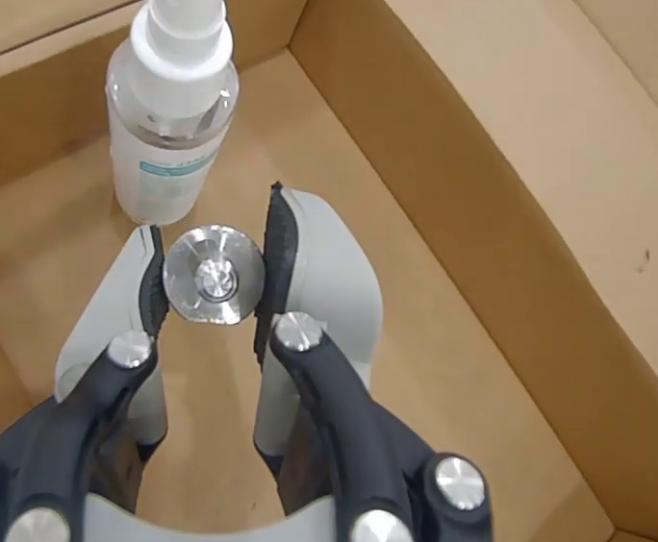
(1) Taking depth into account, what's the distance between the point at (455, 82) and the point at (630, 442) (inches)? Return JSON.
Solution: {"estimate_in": 6.9}
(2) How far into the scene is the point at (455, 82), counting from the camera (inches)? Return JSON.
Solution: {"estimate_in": 7.8}
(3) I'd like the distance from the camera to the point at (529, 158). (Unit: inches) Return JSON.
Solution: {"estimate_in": 8.2}
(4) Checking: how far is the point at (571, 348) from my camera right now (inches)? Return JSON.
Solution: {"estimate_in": 8.9}
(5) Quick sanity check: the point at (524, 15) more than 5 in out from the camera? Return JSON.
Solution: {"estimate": true}
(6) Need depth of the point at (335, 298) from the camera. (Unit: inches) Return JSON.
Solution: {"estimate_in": 4.0}
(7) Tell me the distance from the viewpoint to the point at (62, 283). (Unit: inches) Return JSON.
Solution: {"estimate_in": 7.3}
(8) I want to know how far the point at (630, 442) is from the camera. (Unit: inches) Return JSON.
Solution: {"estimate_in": 9.0}
